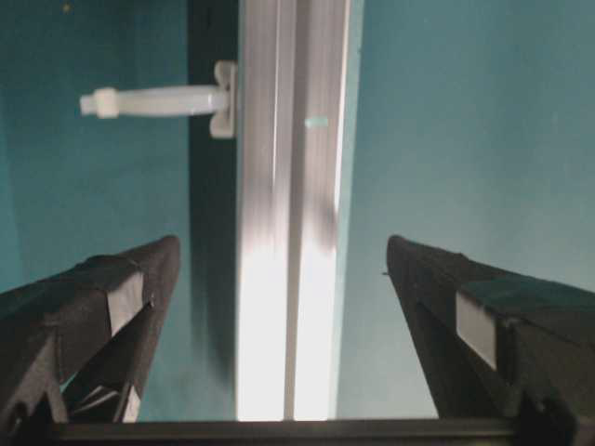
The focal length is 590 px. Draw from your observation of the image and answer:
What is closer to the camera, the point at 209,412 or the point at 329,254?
the point at 329,254

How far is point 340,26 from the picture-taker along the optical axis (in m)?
0.159

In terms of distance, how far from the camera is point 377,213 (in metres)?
0.216

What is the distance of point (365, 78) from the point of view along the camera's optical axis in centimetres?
20.2

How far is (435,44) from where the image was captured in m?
0.200

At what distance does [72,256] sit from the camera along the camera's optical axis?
22.2 cm

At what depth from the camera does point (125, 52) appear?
20.2 centimetres

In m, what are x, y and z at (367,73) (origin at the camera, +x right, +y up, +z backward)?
(0.028, 0.050, -0.202)

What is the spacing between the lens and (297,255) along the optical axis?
0.577ft

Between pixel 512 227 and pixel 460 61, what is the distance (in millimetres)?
63

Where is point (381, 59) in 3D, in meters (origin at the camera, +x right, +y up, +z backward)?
(0.032, 0.054, -0.200)

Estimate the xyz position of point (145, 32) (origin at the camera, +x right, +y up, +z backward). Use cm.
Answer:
(-4.8, 6.4, -20.0)

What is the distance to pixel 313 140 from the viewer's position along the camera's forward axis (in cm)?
16.5

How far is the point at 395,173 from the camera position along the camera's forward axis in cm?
21.1

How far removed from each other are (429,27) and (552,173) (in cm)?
6.9

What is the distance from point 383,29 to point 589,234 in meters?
0.108

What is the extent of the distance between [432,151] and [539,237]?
0.053 metres

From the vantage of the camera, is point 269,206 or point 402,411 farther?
point 402,411

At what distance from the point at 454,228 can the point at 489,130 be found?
37mm

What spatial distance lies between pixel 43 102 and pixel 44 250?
0.179ft
